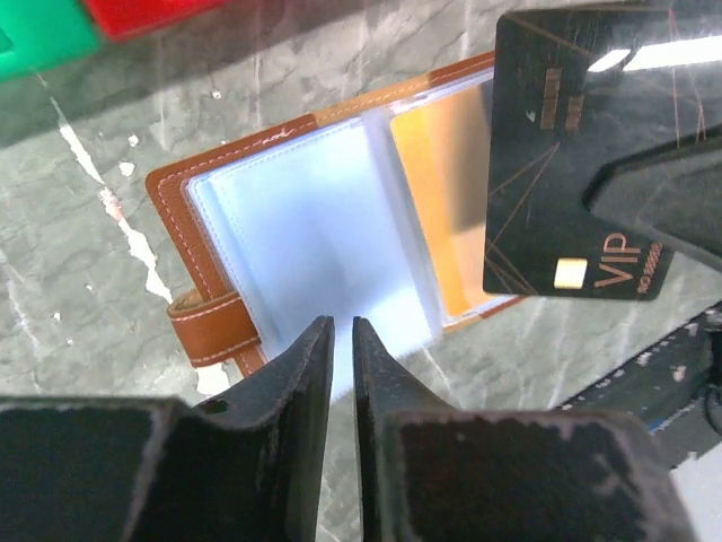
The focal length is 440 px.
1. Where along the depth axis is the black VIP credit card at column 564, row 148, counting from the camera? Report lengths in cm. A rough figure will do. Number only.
11
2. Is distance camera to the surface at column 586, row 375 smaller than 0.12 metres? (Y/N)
N
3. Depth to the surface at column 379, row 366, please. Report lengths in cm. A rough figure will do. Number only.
10
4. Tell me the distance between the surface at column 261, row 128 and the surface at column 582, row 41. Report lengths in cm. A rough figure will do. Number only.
10
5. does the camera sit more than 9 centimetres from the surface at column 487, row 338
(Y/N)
Y
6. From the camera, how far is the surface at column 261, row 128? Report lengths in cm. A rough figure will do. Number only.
15
